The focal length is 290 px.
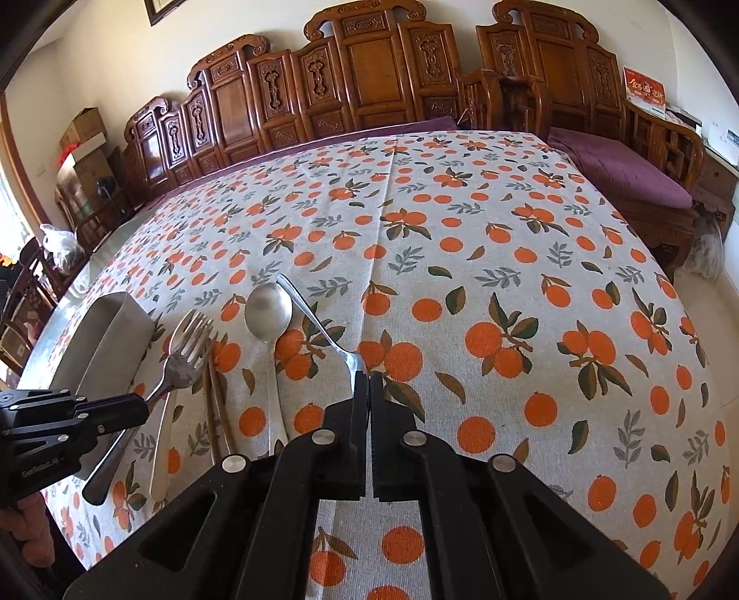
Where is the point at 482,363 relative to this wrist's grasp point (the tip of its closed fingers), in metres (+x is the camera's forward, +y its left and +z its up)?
(0.035, -0.070, 0.004)

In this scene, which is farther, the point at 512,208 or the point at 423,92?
the point at 423,92

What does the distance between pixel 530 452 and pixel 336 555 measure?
4.60 inches

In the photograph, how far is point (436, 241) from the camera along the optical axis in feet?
0.82

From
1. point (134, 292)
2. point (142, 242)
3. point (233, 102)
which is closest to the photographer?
point (134, 292)

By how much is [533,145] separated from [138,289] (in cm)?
72.0

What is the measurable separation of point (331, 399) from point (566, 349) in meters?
0.16

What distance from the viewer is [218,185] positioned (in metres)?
0.57

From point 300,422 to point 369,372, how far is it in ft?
0.18

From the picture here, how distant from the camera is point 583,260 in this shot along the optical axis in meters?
0.20

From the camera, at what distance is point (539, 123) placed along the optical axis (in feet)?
1.57

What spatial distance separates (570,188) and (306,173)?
16.49 inches

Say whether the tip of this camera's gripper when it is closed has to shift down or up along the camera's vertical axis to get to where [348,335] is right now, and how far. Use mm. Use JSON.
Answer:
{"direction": "up", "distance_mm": 20}

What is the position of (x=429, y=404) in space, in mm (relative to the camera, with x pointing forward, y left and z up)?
(155, -36, -53)

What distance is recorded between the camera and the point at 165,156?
3.990 ft

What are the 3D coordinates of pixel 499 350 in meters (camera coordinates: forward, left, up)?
(0.167, -0.084, -0.025)

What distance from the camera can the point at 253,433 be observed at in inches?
6.39

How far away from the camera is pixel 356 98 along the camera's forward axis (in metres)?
0.95

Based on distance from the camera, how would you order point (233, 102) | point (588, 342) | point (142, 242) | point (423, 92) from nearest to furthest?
point (588, 342) → point (142, 242) → point (423, 92) → point (233, 102)

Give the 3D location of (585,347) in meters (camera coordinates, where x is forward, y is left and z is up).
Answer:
(0.151, -0.148, -0.024)

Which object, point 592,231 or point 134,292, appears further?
point 134,292

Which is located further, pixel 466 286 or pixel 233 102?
pixel 233 102

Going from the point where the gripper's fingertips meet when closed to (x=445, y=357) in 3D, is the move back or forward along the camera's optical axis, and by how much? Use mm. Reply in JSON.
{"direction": "forward", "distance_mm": 44}

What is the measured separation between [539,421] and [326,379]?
0.441 feet

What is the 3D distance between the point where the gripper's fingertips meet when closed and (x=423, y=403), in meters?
0.04

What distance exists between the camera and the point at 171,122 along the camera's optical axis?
3.540ft

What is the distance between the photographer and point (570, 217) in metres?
0.24
